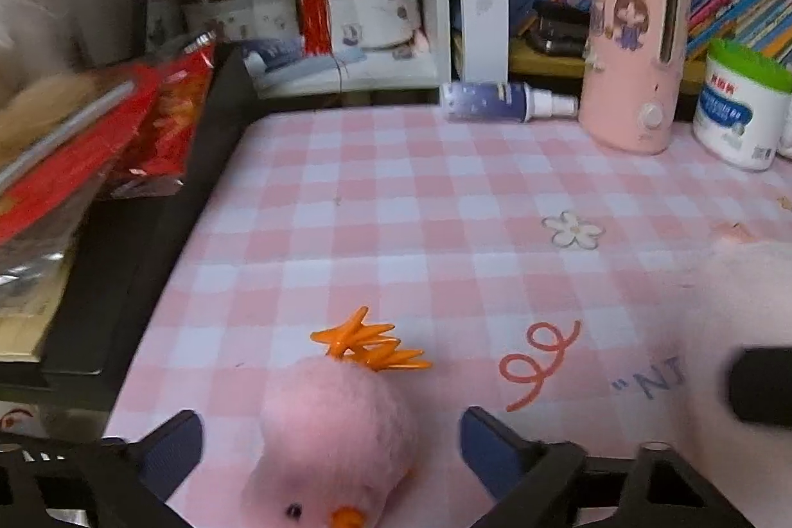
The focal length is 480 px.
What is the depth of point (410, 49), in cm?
52.5
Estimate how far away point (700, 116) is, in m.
0.327
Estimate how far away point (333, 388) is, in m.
0.156
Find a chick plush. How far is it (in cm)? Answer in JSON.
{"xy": [337, 429], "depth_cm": 14.8}
